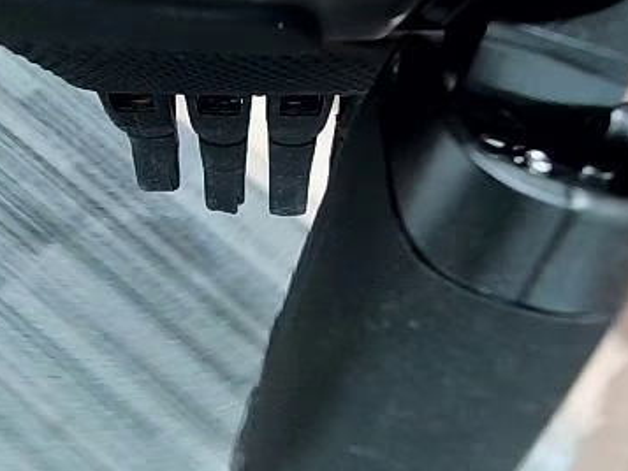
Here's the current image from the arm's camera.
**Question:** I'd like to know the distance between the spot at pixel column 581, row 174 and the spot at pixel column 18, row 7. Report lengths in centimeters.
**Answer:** 6.3cm

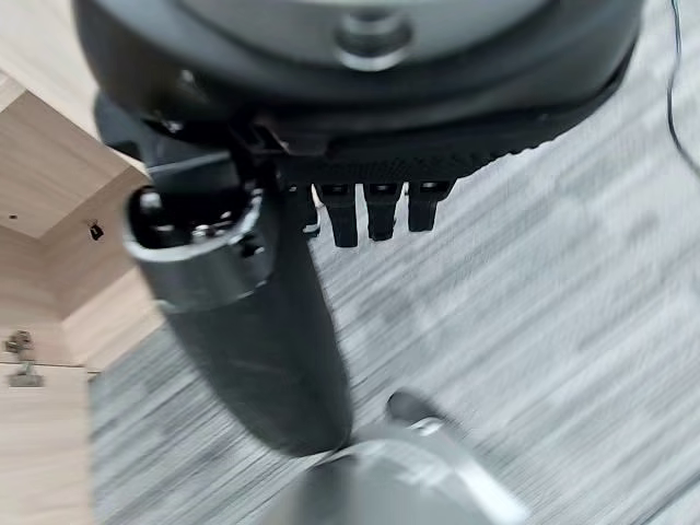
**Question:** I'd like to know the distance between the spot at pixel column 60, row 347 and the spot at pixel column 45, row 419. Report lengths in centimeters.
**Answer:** 13.3cm

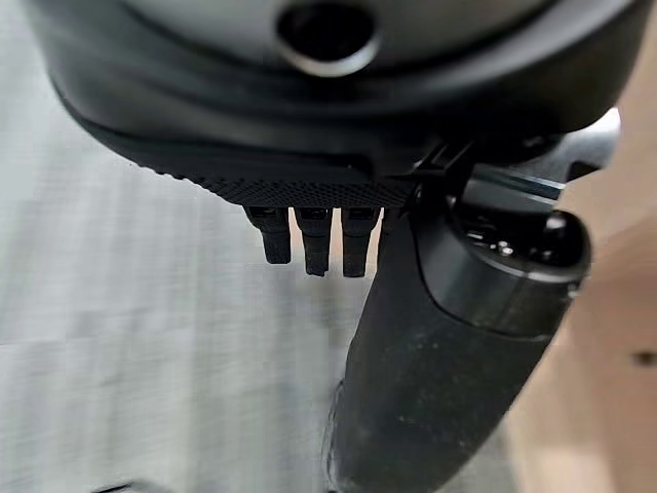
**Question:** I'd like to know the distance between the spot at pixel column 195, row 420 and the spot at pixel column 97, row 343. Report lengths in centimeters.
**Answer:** 17.5cm

